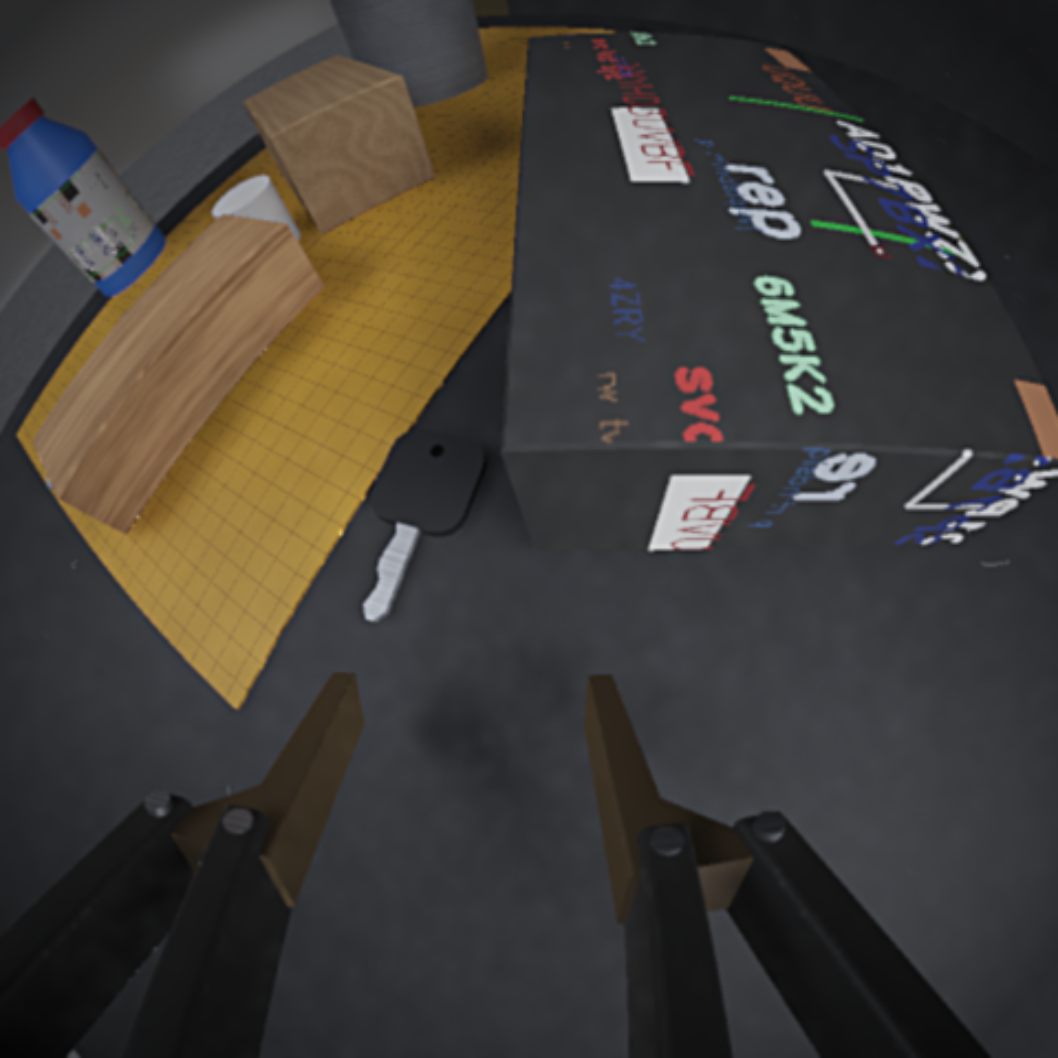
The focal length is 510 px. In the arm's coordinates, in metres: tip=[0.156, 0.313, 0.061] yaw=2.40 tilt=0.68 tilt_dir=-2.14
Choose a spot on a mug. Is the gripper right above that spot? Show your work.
Mug: pixel (417, 42)
Where the gripper would land if it went straight down: (483, 705)
Error right in the image ~ -0.040 m
Error up in the image ~ 0.324 m
Image right, in the arm's axes = (cos(yaw), sin(yaw)) = (cos(2.40), sin(2.40)) = (-0.737, 0.675)
Image up, in the arm's axes = (-sin(yaw), cos(yaw)) = (-0.675, -0.737)
Move = error right * image right + error up * image up = -0.040 * (-0.737, 0.675) + 0.324 * (-0.675, -0.737) = (-0.189, -0.266) m
Goal = tip + move = (0.156, 0.313) + (-0.189, -0.266) = (-0.033, 0.047) m
Length of the move = sqrt((-0.189)**2 + (-0.266)**2) = 0.326 m
Lined up (within 0.02 m)? 0.326 >= 0.02, so no
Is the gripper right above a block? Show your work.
Block: pixel (173, 364)
Where the gripper would land if it went straight down: (483, 705)
Error right in the image ~ -0.101 m
Error up in the image ~ 0.096 m
Image right, in the arm's axes = (cos(yaw), sin(yaw)) = (cos(2.40), sin(2.40)) = (-0.737, 0.675)
Image up, in the arm's axes = (-sin(yaw), cos(yaw)) = (-0.675, -0.737)
Move = error right * image right + error up * image up = -0.101 * (-0.737, 0.675) + 0.096 * (-0.675, -0.737) = (0.010, -0.139) m
Goal = tip + move = (0.156, 0.313) + (0.010, -0.139) = (0.166, 0.174) m
Length of the move = sqrt(0.010**2 + (-0.139)**2) = 0.139 m
Lined up (within 0.02 m)? 0.139 >= 0.02, so no
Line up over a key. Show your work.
Key: pixel (422, 501)
Where the gripper would land if it went straight down: (483, 705)
Error right in the image ~ -0.017 m
Error up in the image ~ 0.051 m
Image right, in the arm's axes = (cos(yaw), sin(yaw)) = (cos(2.40), sin(2.40)) = (-0.737, 0.675)
Image up, in the arm's axes = (-sin(yaw), cos(yaw)) = (-0.675, -0.737)
Move = error right * image right + error up * image up = -0.017 * (-0.737, 0.675) + 0.051 * (-0.675, -0.737) = (-0.022, -0.049) m
Goal = tip + move = (0.156, 0.313) + (-0.022, -0.049) = (0.134, 0.264) m
Length of the move = sqrt((-0.022)**2 + (-0.049)**2) = 0.054 m
Lined up to begin with (within 0.02 m)? 0.054 >= 0.02, so no
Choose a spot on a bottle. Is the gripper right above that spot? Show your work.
Bottle: pixel (78, 199)
Where the gripper would land if it went straight down: (483, 705)
Error right in the image ~ -0.213 m
Error up in the image ~ 0.217 m
Image right, in the arm's axes = (cos(yaw), sin(yaw)) = (cos(2.40), sin(2.40)) = (-0.737, 0.675)
Image up, in the arm's axes = (-sin(yaw), cos(yaw)) = (-0.675, -0.737)
Move = error right * image right + error up * image up = -0.213 * (-0.737, 0.675) + 0.217 * (-0.675, -0.737) = (0.011, -0.304) m
Goal = tip + move = (0.156, 0.313) + (0.011, -0.304) = (0.167, 0.009) m
Length of the move = sqrt(0.011**2 + (-0.304)**2) = 0.304 m
Lined up (within 0.02 m)? 0.304 >= 0.02, so no
